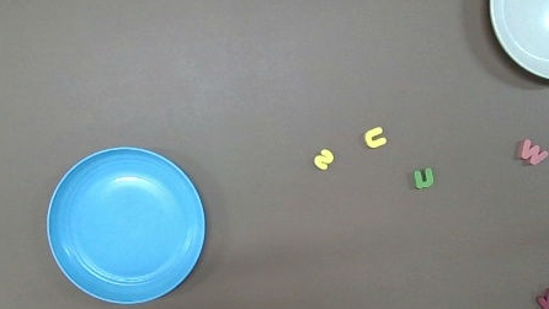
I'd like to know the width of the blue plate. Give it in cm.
19.7

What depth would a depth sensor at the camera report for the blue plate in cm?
61.5

